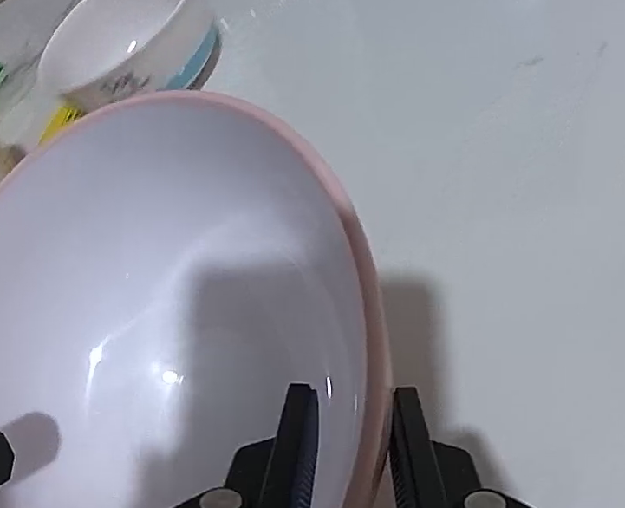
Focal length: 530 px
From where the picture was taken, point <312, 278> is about 15.4 cm away.
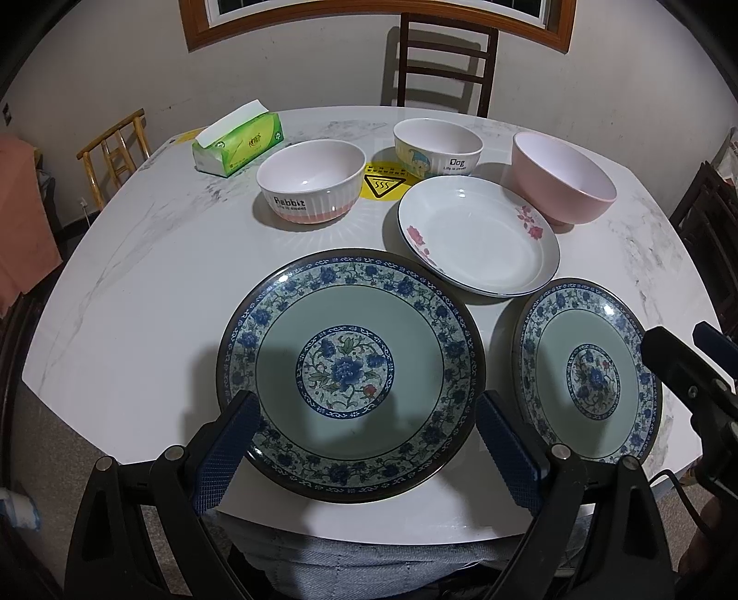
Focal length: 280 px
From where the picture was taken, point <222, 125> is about 32.9 cm away.
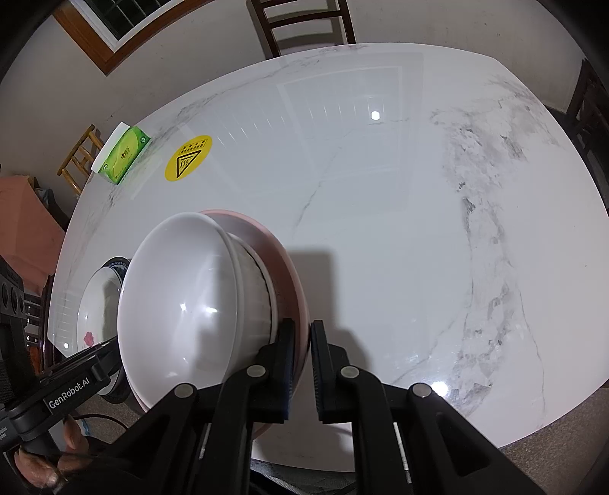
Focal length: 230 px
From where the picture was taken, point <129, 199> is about 34.1 cm away.
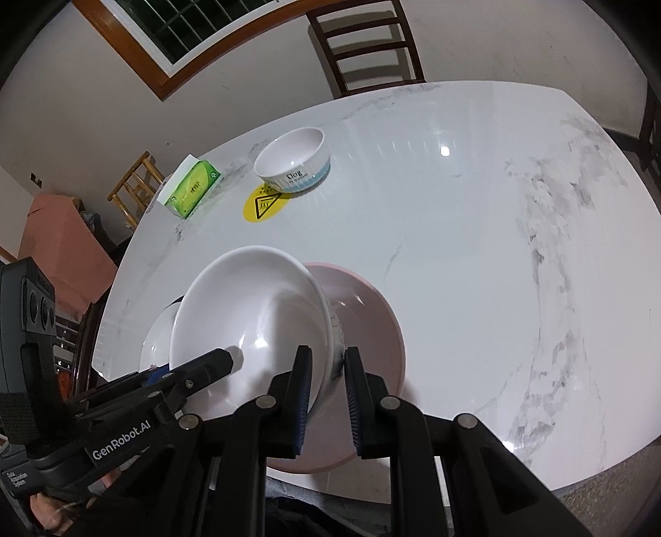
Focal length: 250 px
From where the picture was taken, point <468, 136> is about 29.2 cm away.
